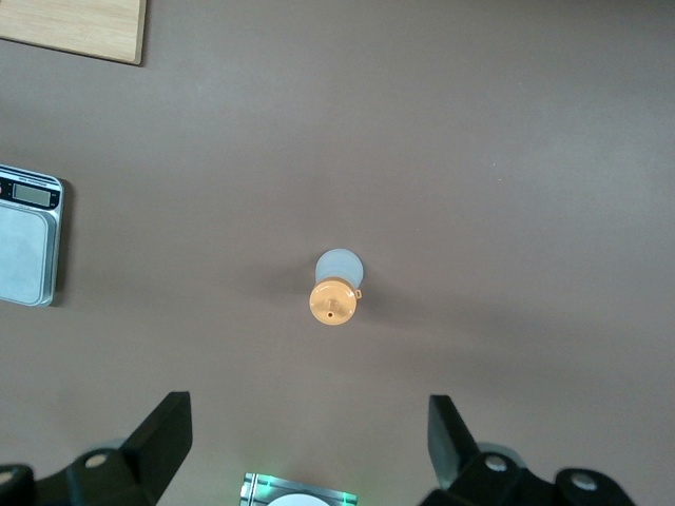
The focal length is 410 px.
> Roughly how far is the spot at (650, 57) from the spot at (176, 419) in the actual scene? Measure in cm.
69.4
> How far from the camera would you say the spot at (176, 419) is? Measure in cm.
13.8
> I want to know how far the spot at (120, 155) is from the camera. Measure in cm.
59.6
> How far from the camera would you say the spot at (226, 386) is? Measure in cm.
66.1
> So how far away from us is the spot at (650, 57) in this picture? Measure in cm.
53.9
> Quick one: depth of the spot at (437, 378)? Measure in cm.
64.1
